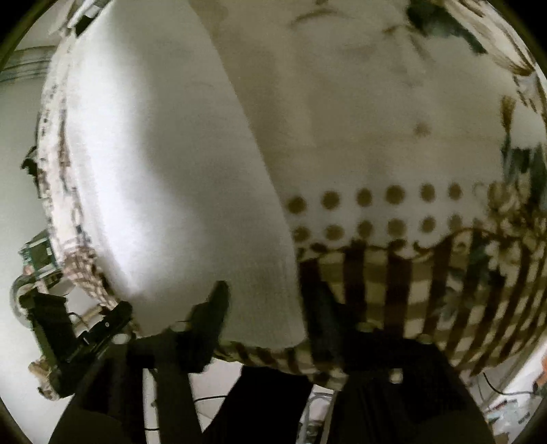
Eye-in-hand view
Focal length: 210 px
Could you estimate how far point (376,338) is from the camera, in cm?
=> 6.8 cm
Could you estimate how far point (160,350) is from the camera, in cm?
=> 6.1 cm
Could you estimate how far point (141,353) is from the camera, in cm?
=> 5.9 cm
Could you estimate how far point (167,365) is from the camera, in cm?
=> 5.4 cm
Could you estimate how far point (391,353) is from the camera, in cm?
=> 6.0 cm
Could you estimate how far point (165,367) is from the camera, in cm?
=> 5.4 cm
